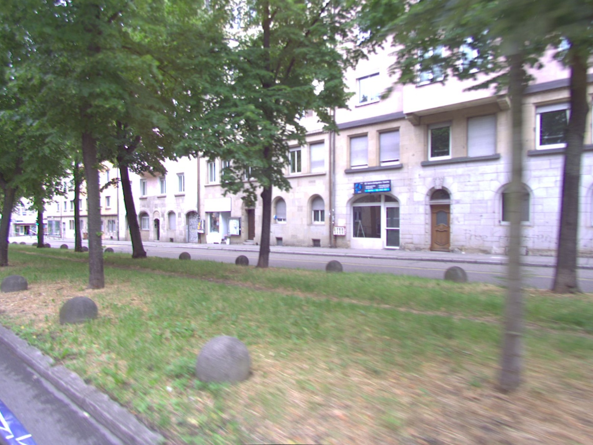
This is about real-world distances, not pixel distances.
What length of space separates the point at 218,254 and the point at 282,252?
3.58 m

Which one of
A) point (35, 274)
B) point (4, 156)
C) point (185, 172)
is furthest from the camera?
point (185, 172)

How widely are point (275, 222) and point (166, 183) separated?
46.0 feet

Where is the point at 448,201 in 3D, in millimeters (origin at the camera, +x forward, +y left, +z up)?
(17560, -7141, 972)

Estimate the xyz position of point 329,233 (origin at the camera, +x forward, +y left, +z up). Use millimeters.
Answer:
(21530, -1908, -630)

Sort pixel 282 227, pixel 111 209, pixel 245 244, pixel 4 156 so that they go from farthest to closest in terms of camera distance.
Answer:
pixel 111 209
pixel 245 244
pixel 282 227
pixel 4 156

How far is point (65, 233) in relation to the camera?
178ft

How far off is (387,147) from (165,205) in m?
22.2

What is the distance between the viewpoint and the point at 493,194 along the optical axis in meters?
16.2

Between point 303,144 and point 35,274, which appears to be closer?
point 303,144

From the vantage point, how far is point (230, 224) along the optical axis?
2747 cm

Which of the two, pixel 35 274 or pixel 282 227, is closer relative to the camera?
pixel 35 274

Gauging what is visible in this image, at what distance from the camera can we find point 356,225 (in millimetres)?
21111

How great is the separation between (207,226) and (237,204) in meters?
4.20

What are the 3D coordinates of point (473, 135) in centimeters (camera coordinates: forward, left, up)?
(1689, -795, 379)

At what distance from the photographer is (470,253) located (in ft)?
55.2

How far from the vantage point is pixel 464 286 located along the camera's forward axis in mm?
6860

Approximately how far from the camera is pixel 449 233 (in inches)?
700

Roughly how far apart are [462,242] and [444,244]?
3.31 feet

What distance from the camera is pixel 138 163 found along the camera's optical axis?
15976 millimetres

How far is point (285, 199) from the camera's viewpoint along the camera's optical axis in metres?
24.0

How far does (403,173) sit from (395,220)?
243cm

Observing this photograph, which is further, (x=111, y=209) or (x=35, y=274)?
(x=111, y=209)
